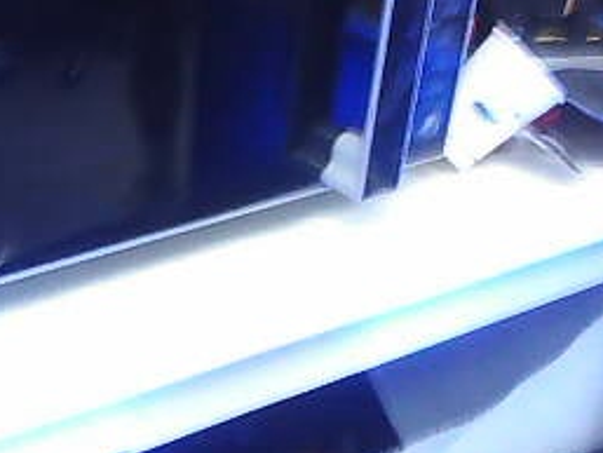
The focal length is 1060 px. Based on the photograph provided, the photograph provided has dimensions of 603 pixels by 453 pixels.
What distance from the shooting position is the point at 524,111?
2.550 ft

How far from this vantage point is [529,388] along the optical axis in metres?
0.861

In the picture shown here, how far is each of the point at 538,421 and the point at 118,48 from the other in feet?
1.669

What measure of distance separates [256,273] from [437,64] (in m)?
0.185

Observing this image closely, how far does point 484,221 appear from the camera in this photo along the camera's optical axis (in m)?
0.697

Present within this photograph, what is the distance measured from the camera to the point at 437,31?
668 mm

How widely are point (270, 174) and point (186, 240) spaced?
7.0 centimetres

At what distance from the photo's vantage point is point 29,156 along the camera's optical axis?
52.8cm

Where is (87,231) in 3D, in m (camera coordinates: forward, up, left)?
(0.576, -0.003, 0.117)

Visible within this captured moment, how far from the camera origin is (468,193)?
0.727 m

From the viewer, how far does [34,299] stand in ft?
1.843

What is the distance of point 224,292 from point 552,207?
0.256 metres

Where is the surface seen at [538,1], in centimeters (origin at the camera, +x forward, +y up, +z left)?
(90.7, 18.8, -19.6)

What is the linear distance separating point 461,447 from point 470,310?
0.154 meters

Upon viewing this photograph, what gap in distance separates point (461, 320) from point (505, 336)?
126 mm

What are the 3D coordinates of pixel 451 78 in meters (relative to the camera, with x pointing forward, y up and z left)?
(0.698, 0.096, -0.097)

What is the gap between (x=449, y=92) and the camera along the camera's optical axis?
70.3 centimetres

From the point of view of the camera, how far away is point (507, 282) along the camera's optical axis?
749 millimetres
